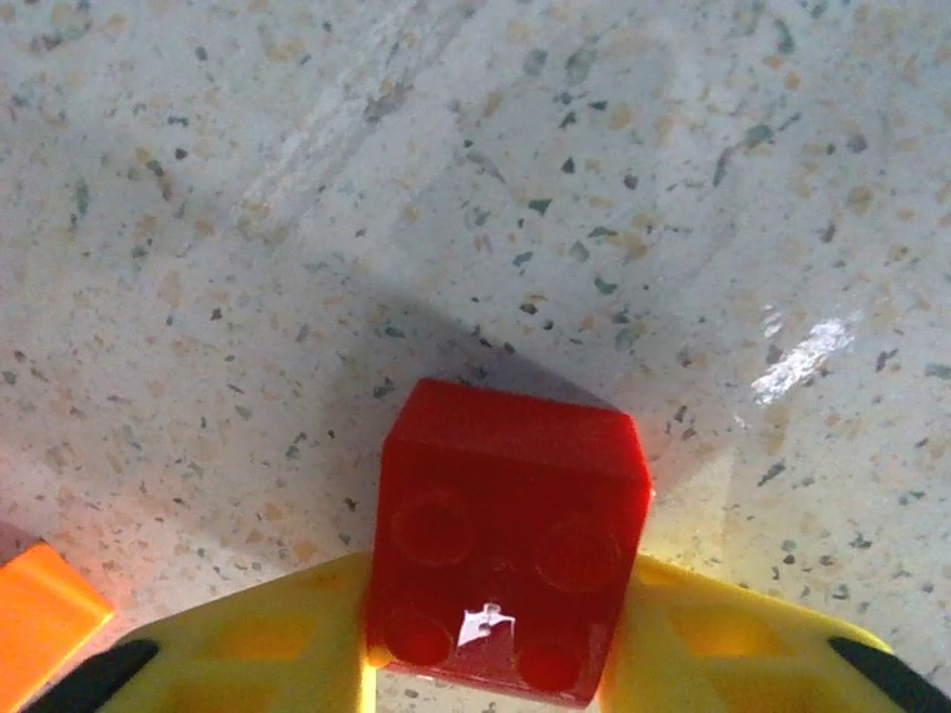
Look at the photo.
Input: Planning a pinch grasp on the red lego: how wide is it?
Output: 3.1 centimeters.
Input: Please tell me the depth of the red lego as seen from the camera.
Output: 6.9 centimeters.
